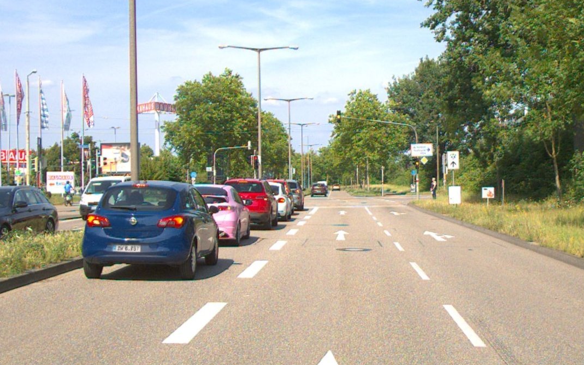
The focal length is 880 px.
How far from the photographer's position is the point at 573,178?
4412 cm

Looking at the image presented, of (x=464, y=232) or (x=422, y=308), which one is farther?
(x=464, y=232)

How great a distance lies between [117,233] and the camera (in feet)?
44.4

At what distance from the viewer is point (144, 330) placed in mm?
9205

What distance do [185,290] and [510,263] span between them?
279 inches

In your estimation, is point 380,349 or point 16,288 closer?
point 380,349

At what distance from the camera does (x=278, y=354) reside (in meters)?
7.89

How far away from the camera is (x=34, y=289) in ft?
41.3

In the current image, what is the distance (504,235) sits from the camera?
949 inches

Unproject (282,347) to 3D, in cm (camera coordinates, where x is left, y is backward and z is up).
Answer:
(9, -826, -147)

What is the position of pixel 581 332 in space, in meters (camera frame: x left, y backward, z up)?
(-3.03, -9.02, -1.50)

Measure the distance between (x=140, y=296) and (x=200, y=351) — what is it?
3.90 metres

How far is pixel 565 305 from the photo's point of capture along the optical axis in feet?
35.9

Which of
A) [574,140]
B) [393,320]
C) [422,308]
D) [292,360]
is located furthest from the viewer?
[574,140]

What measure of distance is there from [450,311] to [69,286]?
572 centimetres

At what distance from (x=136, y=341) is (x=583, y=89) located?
1564cm

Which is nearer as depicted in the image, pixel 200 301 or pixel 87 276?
pixel 200 301

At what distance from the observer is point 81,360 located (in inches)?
301

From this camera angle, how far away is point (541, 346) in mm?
8184

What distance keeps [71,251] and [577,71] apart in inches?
501

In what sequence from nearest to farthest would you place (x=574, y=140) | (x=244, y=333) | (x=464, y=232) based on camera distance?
1. (x=244, y=333)
2. (x=464, y=232)
3. (x=574, y=140)

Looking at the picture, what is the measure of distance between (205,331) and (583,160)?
3628 centimetres

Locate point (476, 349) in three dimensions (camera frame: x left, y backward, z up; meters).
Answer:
(-1.73, -8.18, -1.50)
